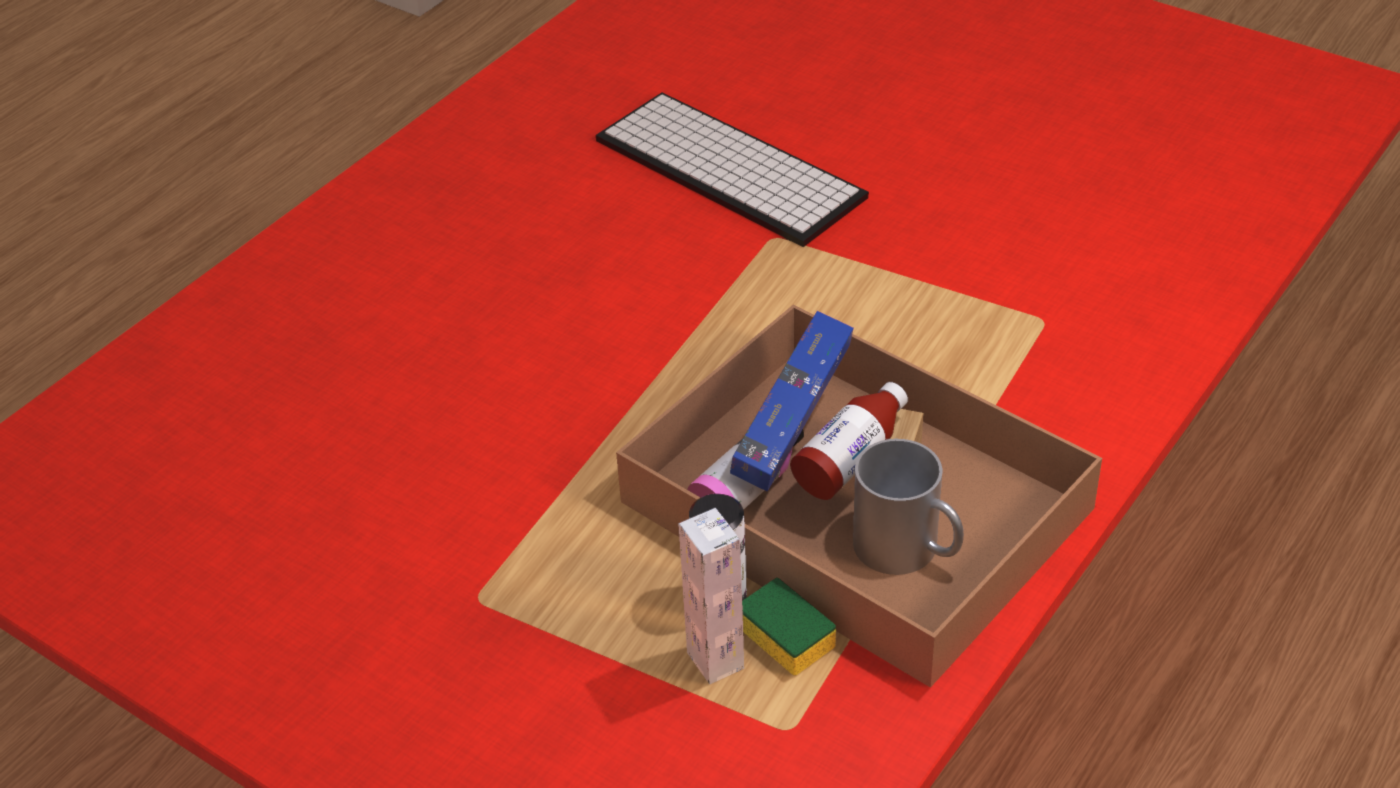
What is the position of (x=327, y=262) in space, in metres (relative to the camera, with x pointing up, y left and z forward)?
(0.163, 0.463, 2.283)

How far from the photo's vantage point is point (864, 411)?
189.2 centimetres

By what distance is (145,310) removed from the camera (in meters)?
3.36

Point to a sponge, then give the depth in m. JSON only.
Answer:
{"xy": [787, 626], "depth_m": 1.786}

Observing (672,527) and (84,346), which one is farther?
(84,346)

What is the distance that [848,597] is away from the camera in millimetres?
1775

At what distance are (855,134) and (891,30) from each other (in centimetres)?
26.2

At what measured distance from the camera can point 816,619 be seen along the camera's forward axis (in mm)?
1791

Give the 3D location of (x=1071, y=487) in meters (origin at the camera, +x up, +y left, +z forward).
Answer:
(-0.094, -0.374, 1.851)

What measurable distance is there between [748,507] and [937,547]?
21.2 cm

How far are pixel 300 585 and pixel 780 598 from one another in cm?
49.8

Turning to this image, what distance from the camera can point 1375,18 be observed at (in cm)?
392.3

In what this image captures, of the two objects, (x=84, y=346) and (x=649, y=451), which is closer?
(x=649, y=451)

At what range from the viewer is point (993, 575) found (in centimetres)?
177.1

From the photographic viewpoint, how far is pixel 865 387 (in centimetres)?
206.6

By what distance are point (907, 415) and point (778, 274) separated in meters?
0.34

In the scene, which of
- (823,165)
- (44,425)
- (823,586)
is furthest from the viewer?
(823,165)

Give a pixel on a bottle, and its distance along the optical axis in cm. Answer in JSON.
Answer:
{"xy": [846, 441], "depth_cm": 186.9}

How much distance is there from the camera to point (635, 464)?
1.90 meters
